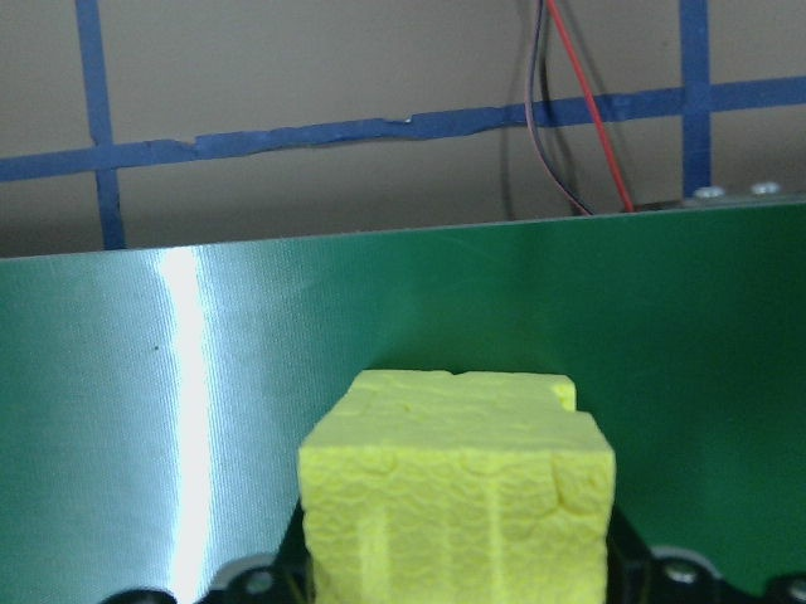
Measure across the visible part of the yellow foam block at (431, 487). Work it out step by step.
Physical size ≈ 6.1 cm
Opposite edges: (301, 487), (612, 487)
Size in pixels = 612 − 301 = 311 px
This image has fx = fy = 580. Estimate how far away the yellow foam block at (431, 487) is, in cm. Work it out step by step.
Distance from the camera = focal length × physical size ÷ size in pixels = 580 × 6.1 ÷ 311 = 11.4 cm
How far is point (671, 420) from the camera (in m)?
0.163
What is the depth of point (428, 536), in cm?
11.7
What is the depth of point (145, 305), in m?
0.178
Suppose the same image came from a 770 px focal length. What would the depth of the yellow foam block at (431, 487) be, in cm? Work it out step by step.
Distance from the camera = focal length × physical size ÷ size in pixels = 770 × 6.1 ÷ 311 = 15.1 cm
